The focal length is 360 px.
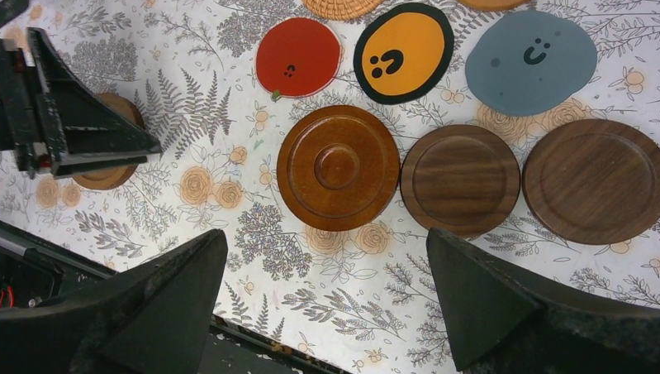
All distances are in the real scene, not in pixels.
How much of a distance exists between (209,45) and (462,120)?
26.6 centimetres

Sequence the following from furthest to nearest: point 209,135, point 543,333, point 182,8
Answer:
point 182,8, point 209,135, point 543,333

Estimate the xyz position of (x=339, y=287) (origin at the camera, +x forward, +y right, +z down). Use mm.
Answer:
(307, 8, 87)

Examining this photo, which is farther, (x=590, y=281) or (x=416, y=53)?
(x=416, y=53)

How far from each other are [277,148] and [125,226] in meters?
0.20

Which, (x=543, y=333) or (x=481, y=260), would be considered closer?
(x=543, y=333)

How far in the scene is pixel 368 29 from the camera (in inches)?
12.61

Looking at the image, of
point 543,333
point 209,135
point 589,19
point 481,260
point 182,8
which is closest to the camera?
point 543,333

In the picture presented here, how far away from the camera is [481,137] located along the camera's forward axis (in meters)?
0.28

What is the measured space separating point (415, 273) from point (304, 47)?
22.7 centimetres

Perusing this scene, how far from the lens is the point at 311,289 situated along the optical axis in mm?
314

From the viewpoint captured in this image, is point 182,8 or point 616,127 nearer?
point 616,127

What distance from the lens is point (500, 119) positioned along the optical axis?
282 millimetres

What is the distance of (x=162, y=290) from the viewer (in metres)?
0.09

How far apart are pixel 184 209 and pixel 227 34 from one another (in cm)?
18.6

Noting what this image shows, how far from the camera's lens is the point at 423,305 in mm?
285

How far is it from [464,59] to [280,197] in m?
0.20

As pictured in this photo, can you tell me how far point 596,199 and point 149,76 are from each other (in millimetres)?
436

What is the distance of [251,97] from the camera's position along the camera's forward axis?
0.35 m

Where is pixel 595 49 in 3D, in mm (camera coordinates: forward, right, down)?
(265, 197, -102)

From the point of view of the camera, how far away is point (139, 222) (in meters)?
0.38

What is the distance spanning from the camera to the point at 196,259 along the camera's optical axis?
0.12 m

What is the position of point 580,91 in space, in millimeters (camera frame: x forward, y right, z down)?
(266, 187, -71)
